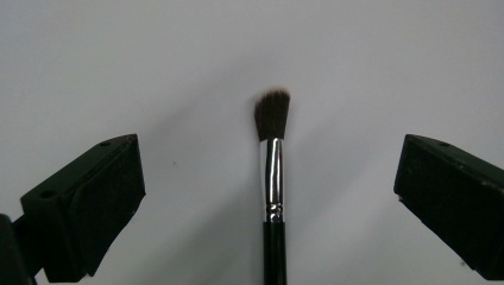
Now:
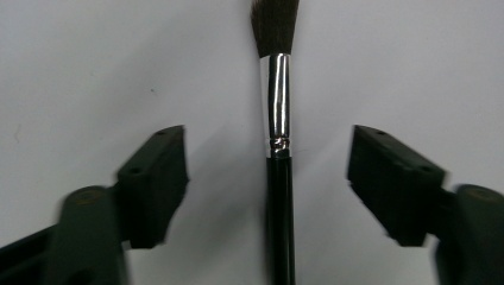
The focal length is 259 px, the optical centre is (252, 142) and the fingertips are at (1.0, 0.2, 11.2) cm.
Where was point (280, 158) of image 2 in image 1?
[275, 222]
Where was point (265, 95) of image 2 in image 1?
[263, 170]
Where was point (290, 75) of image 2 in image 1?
[283, 155]
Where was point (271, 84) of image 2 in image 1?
[268, 161]
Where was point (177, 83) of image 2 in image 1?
[194, 158]
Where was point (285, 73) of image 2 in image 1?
[279, 152]
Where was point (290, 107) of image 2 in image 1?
[283, 180]
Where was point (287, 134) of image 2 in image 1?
[280, 203]
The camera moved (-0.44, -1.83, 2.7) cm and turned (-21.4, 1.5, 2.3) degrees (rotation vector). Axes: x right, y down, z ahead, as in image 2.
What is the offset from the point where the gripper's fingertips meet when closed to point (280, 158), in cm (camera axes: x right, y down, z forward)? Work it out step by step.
Match in image 1: (275, 222)
Lens distortion: small
Corrected for the turn = (275, 222) rotated by (21.4, -1.5, -2.3) degrees = (268, 122)
Parallax in y = 122 - 158 = -36 px
Pixels from centre = 122 - 142 = -20 px
Depth = (focal length * move down - pixels from centre * move ahead) / parallax = (259 * (-1.83) - (-20) * 2.7) / (-36) = (-473.97 - (-54)) / (-36) = -419.97 / (-36) = 11.7 cm
Right of the camera = (x - centre x) * depth / focal length = (280 - 252) * 11.7 / 259 = 1.3 cm
Down from the camera = (y - centre y) * depth / focal length = (158 - 142) * 11.7 / 259 = 0.7 cm
From the fingertips = (right, down, depth) - fingertips = (1.3, 0.7, 11.7) - (1.0, 0.2, 11.2) = (0.3, 0.5, 0.5) cm
Between the fingers? yes
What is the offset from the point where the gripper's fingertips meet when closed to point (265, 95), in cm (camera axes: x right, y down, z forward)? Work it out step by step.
Match in image 1: (263, 170)
Lens distortion: small
Corrected for the turn = (263, 170) rotated by (21.4, -1.5, -2.3) degrees = (256, 71)
Parallax in y = 71 - 95 = -24 px
Pixels from centre = 71 - 142 = -71 px
Depth = (focal length * move down - pixels from centre * move ahead) / parallax = (259 * (-1.83) - (-71) * 2.7) / (-24) = (-473.97 - (-191.7)) / (-24) = -282.27 / (-24) = 11.8 cm
Right of the camera = (x - centre x) * depth / focal length = (265 - 252) * 11.8 / 259 = 0.6 cm
Down from the camera = (y - centre y) * depth / focal length = (95 - 142) * 11.8 / 259 = -2.1 cm
From the fingertips = (right, down, depth) - fingertips = (0.6, -2.1, 11.8) - (1.0, 0.2, 11.2) = (-0.4, -2.3, 0.6) cm
Between the fingers? no
